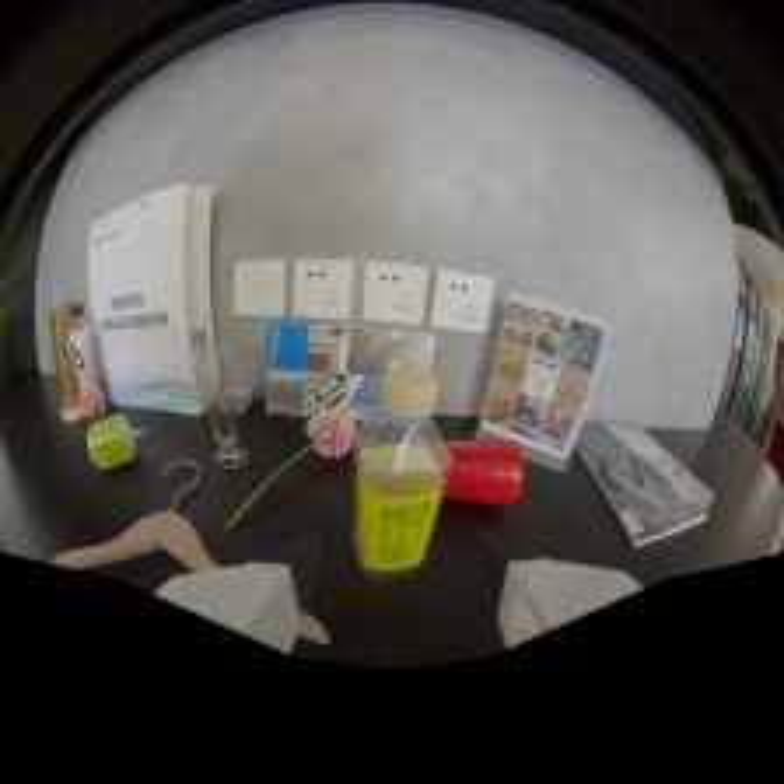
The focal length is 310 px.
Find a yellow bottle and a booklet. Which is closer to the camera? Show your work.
Yellow bottle: pixel (400, 460), depth ≈ 17.1 cm
Booklet: pixel (547, 362), depth ≈ 36.7 cm
Comparison: 17.1 < 36.7
Closer to the camera: yellow bottle
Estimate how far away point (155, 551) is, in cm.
19.0
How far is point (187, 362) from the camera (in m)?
0.370
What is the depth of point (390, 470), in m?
0.169
